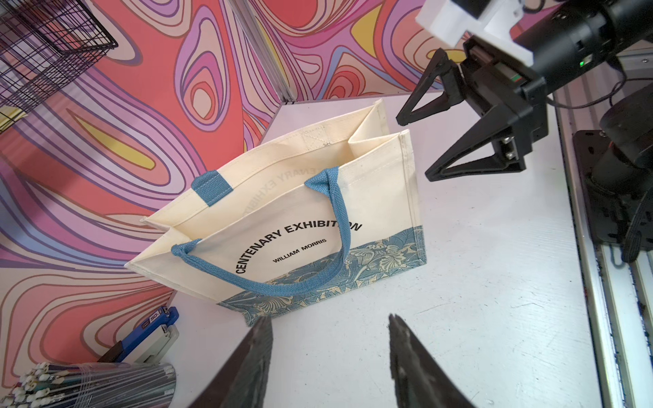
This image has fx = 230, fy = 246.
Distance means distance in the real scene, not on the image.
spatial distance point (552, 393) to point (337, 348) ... 26.4 cm.
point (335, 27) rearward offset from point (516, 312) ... 28.6 cm.
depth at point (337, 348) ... 36.2 cm.
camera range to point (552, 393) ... 26.7 cm.
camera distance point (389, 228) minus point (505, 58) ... 10.7 cm.
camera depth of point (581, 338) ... 28.1 cm.
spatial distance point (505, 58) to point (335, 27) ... 52.8 cm.
